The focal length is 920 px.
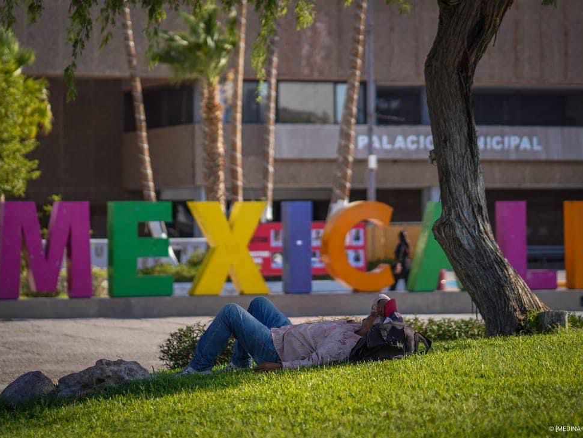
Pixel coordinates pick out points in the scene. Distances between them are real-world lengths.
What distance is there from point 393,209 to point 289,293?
908 inches

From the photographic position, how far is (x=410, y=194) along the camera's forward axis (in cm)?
4255

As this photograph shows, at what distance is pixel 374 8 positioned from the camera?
3725 cm

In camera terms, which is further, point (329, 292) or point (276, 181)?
point (276, 181)

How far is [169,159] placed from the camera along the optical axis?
37731mm

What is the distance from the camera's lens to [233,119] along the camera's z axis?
32.3m

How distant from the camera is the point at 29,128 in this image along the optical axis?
98.4ft

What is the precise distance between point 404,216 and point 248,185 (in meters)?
9.21

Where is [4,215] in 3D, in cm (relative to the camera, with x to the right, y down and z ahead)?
(-559, -8, 1799)

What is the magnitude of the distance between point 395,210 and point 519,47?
9.16 metres

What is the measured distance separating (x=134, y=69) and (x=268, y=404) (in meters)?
27.6

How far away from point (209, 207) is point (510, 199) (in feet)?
89.5

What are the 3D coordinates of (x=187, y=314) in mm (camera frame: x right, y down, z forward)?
(-2126, 1949, 18784)

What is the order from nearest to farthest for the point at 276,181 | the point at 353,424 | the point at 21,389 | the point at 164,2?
the point at 353,424
the point at 21,389
the point at 164,2
the point at 276,181

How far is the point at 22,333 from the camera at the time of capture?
15.7 m

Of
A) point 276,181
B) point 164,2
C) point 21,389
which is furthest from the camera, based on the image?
point 276,181

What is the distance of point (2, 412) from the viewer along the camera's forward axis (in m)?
7.75

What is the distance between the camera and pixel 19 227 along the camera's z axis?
18.1 metres

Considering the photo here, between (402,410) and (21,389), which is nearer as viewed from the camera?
(402,410)

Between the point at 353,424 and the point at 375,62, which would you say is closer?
the point at 353,424

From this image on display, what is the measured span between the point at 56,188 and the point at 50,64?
8.08m

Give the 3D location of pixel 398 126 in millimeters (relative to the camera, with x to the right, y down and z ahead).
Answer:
(4379, -3801, 37746)

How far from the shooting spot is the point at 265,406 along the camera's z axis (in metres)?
6.91
